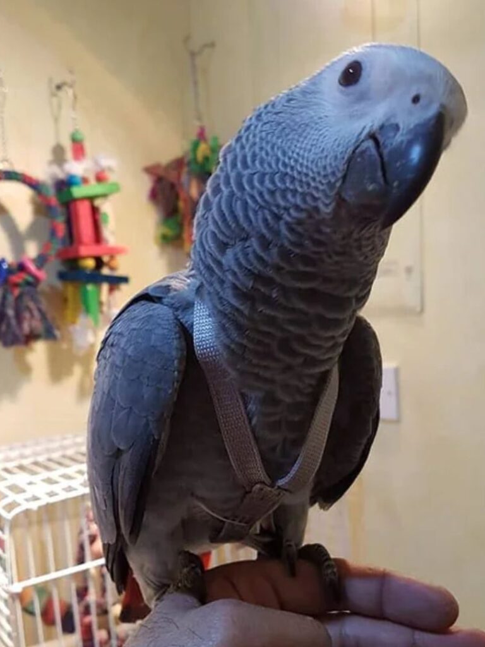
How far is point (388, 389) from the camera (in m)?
1.462
